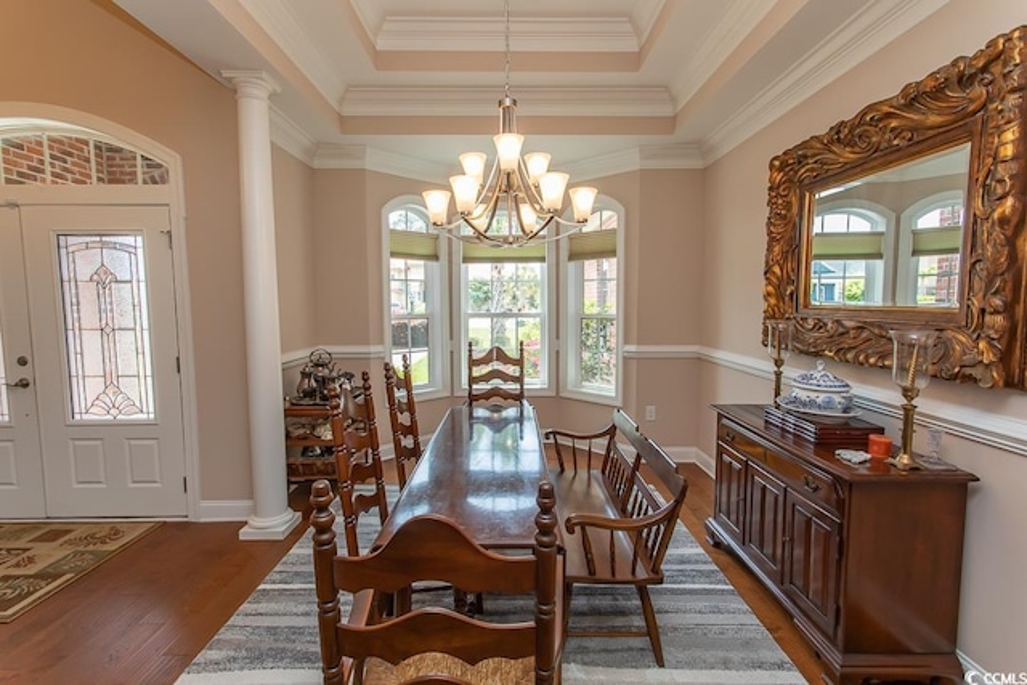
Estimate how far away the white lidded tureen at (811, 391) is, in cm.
215.8
